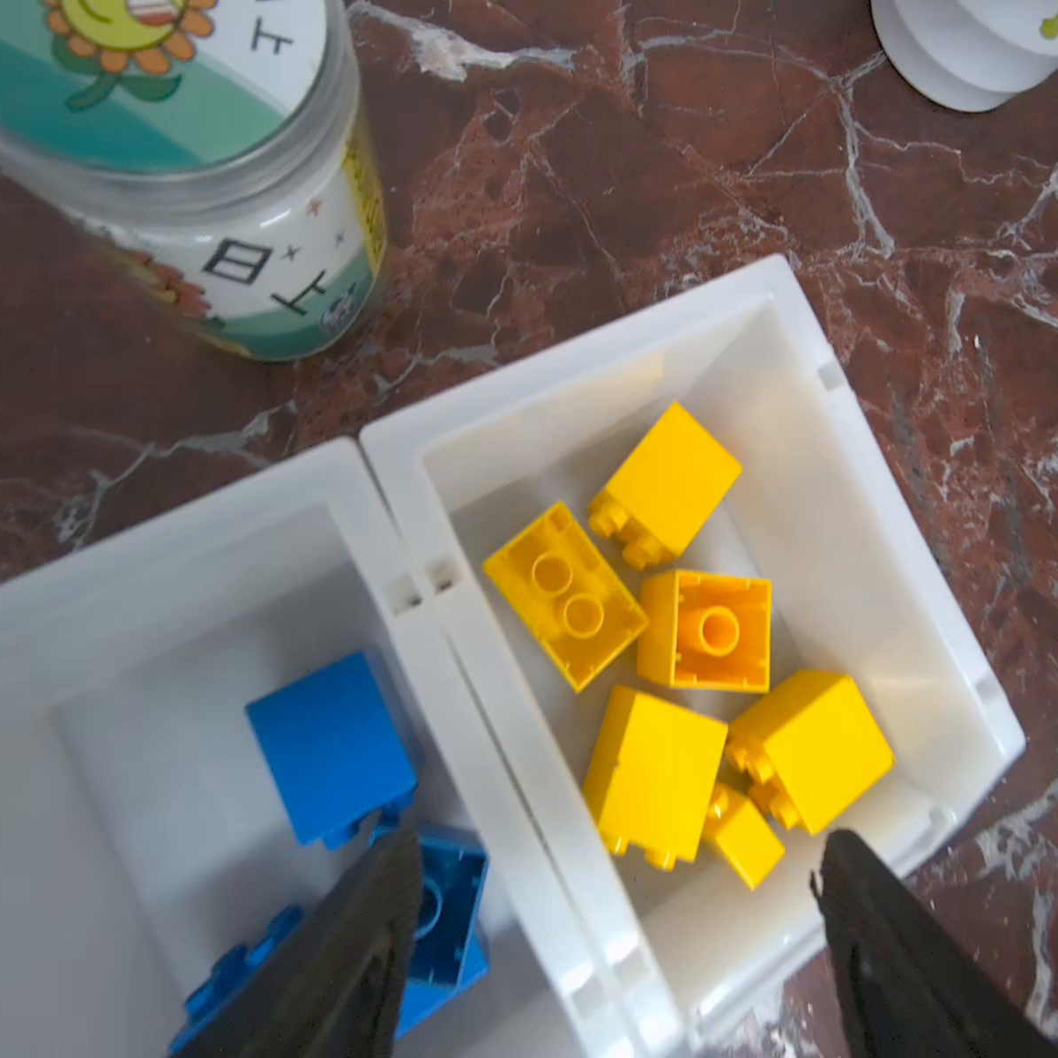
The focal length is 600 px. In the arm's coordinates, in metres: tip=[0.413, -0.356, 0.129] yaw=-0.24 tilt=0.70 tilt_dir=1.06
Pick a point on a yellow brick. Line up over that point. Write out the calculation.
Yellow brick: at (649, 784)
Going straight down, the gripper lands at: (577, 813)
Gap right in the picture ≈ 0.029 m
Gap up in the picture ≈ -0.004 m
Picture right, in the arm's axes = (cos(yaw), sin(yaw)) = (cos(-0.24), sin(-0.24)) = (0.971, -0.238)
Picture up, in the arm's axes = (-sin(yaw), cos(yaw)) = (0.238, 0.971)
Move = gap right * picture right + gap up * picture up = 0.029 * (0.971, -0.238) + (-0.004) * (0.238, 0.971) = (0.027, -0.011) m
New position = tip + move = (0.413, -0.356) + (0.027, -0.011) = (0.440, -0.367) m
Length of the move = sqrt(0.027^2 + (-0.011)^2) = 0.029 m
Lined up to begin with (within 0.02 m)? 0.029 >= 0.02, so no
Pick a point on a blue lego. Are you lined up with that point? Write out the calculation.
Blue lego: at (343, 773)
Going straight down, the gripper lands at: (577, 813)
Gap right in the picture ≈ -0.056 m
Gap up in the picture ≈ 0.003 m
Picture right, in the arm's axes = (cos(yaw), sin(yaw)) = (cos(-0.24), sin(-0.24)) = (0.971, -0.238)
Picture up, in the arm's axes = (-sin(yaw), cos(yaw)) = (0.238, 0.971)
Move = gap right * picture right + gap up * picture up = -0.056 * (0.971, -0.238) + 0.003 * (0.238, 0.971) = (-0.054, 0.016) m
New position = tip + move = (0.413, -0.356) + (-0.054, 0.016) = (0.359, -0.340) m
Length of the move = sqrt((-0.054)^2 + 0.016^2) = 0.056 m
Lined up (within 0.02 m)? 0.056 >= 0.02, so no
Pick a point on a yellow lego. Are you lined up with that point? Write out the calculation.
Yellow lego: at (654, 504)
Going straight down, the gripper lands at: (577, 813)
Gap right in the picture ≈ 0.031 m
Gap up in the picture ≈ 0.076 m
Picture right, in the arm's axes = (cos(yaw), sin(yaw)) = (cos(-0.24), sin(-0.24)) = (0.971, -0.238)
Picture up, in the arm's axes = (-sin(yaw), cos(yaw)) = (0.238, 0.971)
Move = gap right * picture right + gap up * picture up = 0.031 * (0.971, -0.238) + 0.076 * (0.238, 0.971) = (0.048, 0.066) m
New position = tip + move = (0.413, -0.356) + (0.048, 0.066) = (0.461, -0.290) m
Length of the move = sqrt(0.048^2 + 0.066^2) = 0.082 m
Lined up (within 0.02 m)? 0.082 >= 0.02, so no
